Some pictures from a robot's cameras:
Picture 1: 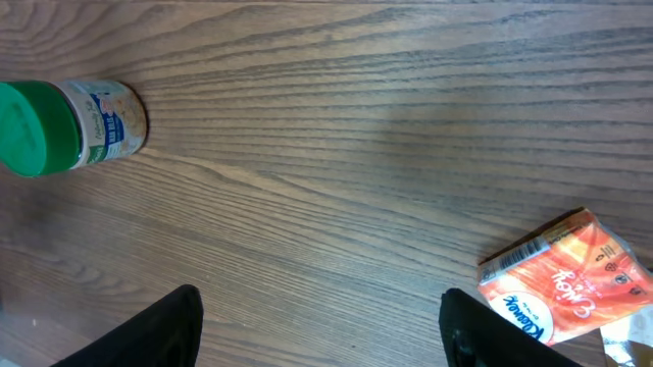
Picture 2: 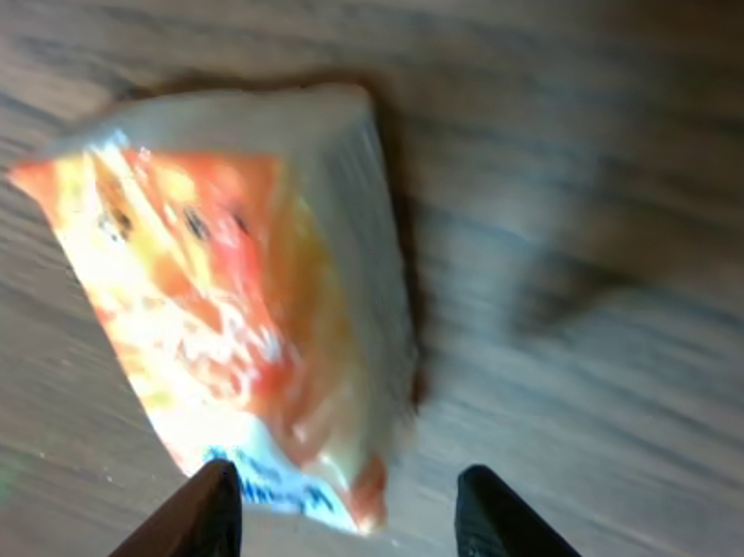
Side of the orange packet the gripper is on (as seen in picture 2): right
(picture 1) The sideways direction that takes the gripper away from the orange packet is left.
